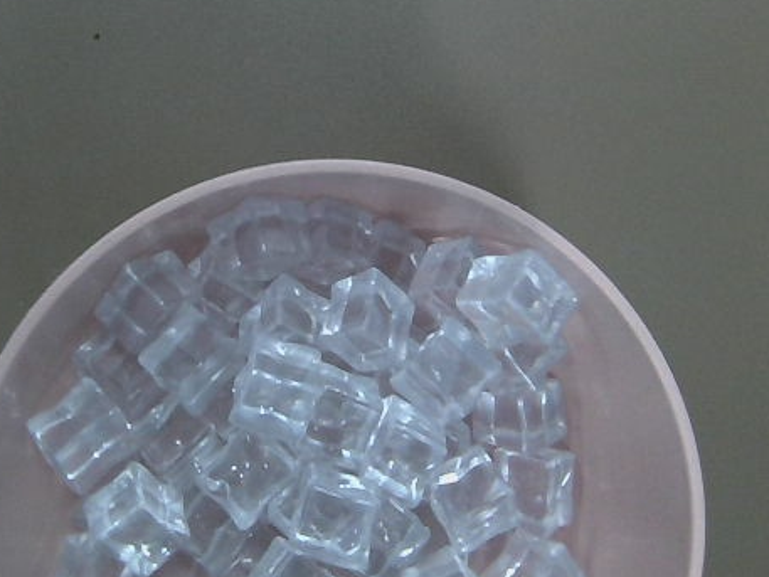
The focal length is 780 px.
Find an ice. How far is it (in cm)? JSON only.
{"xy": [534, 572], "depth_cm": 24.6}
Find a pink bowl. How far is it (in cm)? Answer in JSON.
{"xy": [635, 539], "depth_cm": 23.0}
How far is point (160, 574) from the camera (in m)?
0.253
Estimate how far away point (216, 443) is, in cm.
24.6
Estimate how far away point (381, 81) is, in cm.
30.1
